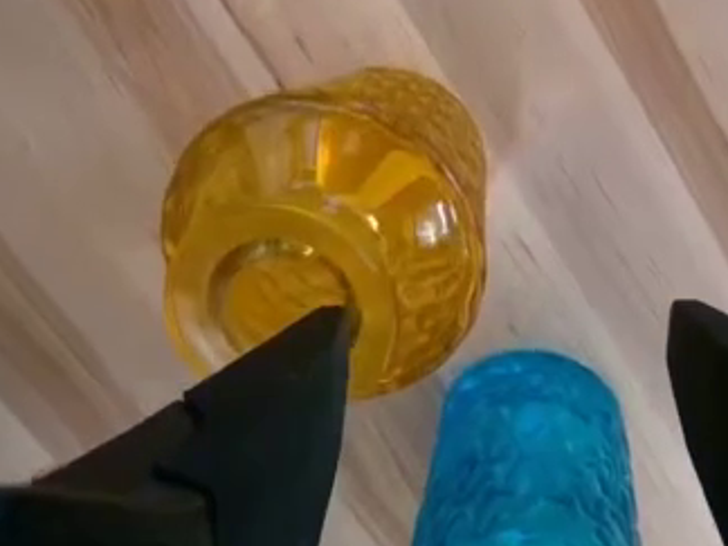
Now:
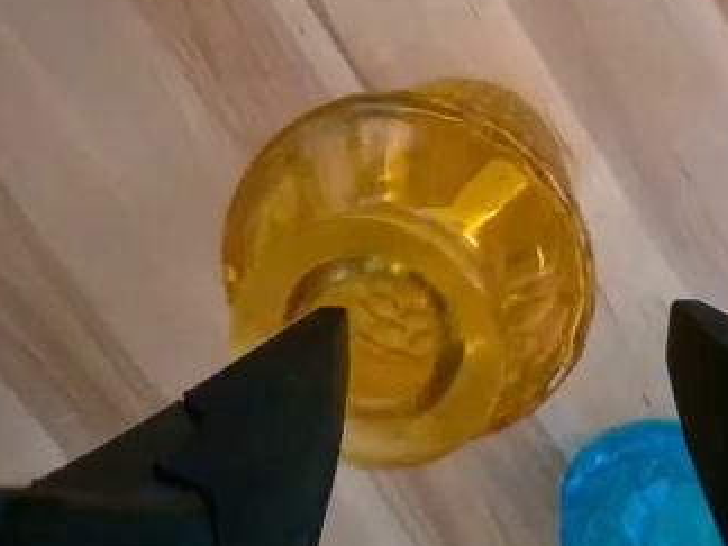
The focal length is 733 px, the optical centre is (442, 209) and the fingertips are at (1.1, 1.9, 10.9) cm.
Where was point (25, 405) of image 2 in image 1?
out of view
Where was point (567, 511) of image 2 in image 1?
[443, 430]
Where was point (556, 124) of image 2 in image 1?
[427, 82]
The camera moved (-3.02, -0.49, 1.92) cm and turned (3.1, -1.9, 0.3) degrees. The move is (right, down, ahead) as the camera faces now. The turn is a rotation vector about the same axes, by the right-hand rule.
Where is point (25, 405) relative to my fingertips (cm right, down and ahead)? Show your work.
In image 1: out of view, so can't triangulate
Depth ≈ 26.4 cm
Right of the camera ≈ -15.2 cm
Down from the camera ≈ 7.1 cm
From the fingertips = (right, down, depth) − fingertips = (-15.2, 7.1, 26.4) − (1.1, 1.9, 10.9) = (-16.3, 5.2, 15.5) cm
Between the fingers? no
